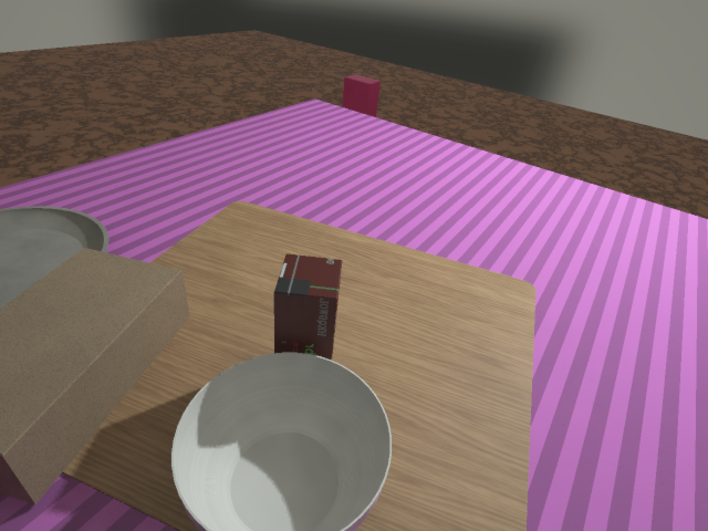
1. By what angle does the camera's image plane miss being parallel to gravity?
36 deg
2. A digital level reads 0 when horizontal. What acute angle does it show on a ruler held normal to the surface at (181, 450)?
9 deg
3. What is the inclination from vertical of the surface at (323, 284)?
90 deg
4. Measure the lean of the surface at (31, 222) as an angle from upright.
65 deg
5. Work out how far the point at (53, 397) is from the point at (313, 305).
15.7 cm
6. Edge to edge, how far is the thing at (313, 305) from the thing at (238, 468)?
0.7 cm
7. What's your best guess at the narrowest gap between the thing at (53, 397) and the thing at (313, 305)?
9.4 cm
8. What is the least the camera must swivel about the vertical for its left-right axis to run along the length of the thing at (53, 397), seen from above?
77 deg
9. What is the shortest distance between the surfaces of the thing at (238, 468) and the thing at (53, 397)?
7.4 cm
